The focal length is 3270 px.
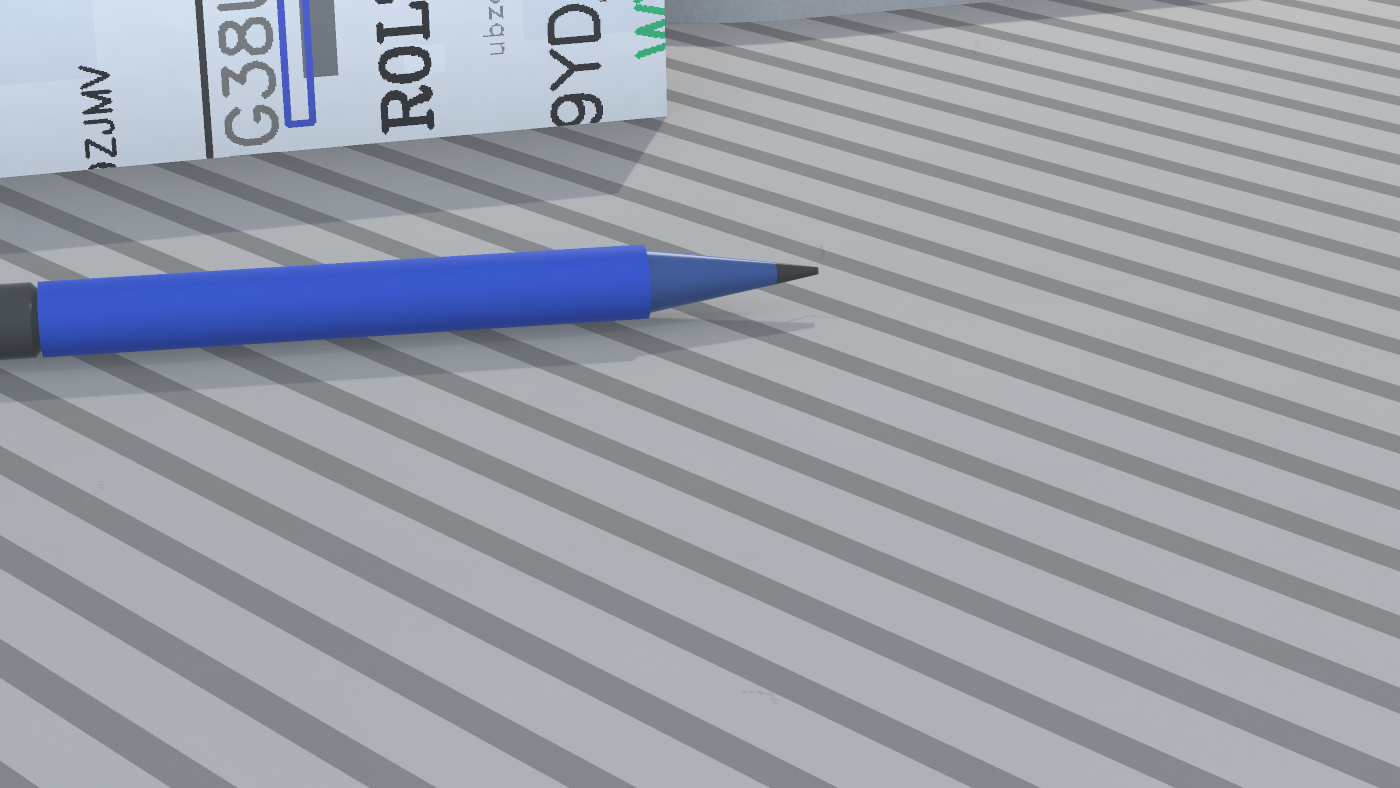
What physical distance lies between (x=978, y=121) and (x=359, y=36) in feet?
0.336

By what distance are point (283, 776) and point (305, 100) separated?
230mm

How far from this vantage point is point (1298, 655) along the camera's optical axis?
1.105 feet

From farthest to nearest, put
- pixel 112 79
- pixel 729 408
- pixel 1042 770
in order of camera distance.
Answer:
pixel 112 79 > pixel 729 408 > pixel 1042 770

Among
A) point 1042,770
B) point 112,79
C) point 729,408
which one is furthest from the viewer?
point 112,79

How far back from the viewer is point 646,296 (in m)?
0.439

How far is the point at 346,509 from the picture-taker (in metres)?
0.381

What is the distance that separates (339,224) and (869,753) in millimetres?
196

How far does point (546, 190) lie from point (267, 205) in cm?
4.3

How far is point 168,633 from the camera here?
34.8 centimetres

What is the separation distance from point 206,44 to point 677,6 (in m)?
0.117

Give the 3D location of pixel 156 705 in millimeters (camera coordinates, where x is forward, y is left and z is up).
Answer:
(331, 55, -32)

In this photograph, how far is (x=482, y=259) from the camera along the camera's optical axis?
0.438 meters

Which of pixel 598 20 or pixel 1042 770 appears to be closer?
pixel 1042 770

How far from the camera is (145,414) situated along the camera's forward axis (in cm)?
41.3

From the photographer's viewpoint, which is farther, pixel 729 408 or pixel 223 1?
pixel 223 1

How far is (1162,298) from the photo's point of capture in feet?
1.473

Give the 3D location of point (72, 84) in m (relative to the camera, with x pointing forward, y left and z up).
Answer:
(0.517, 0.099, 0.049)

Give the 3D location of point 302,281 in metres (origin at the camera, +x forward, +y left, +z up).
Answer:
(0.434, 0.053, 0.015)

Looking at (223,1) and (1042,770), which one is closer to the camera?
(1042,770)

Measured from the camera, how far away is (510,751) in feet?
1.048

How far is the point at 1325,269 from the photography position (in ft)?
1.509
